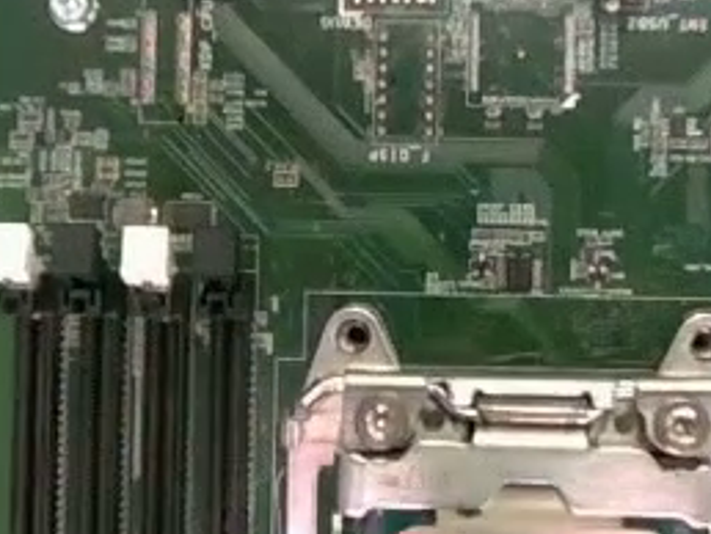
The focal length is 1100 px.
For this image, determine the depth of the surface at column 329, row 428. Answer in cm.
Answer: That's 17.2cm.
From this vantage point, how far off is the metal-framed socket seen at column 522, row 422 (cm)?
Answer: I'd estimate 16.7cm.
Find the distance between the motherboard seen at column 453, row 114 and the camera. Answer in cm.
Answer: Estimated at 17.4cm.
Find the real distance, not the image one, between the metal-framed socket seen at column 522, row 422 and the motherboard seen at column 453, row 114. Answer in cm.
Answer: Roughly 5.0cm in a straight line.
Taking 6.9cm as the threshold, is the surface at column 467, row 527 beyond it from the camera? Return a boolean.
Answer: True
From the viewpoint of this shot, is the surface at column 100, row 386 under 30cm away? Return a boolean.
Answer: True
